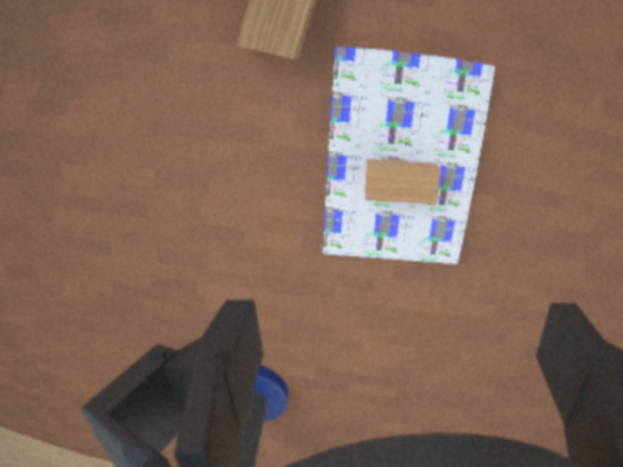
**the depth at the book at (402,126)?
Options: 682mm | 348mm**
348mm

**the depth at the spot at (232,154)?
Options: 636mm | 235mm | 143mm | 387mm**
387mm

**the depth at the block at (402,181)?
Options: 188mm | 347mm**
347mm

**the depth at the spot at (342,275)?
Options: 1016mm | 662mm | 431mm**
431mm

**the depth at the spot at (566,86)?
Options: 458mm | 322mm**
322mm

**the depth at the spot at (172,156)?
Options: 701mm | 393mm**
393mm

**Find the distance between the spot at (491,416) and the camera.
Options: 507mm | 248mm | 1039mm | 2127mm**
507mm

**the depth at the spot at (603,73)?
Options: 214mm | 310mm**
310mm

